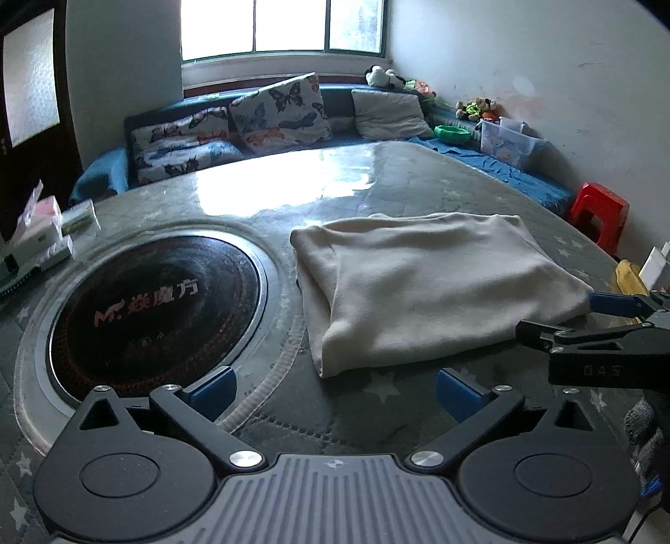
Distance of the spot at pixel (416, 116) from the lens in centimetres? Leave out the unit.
206.6

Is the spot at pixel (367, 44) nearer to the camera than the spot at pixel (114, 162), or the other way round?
spot at pixel (114, 162)

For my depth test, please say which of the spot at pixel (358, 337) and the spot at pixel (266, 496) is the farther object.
spot at pixel (358, 337)

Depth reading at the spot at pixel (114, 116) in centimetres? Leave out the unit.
133.3

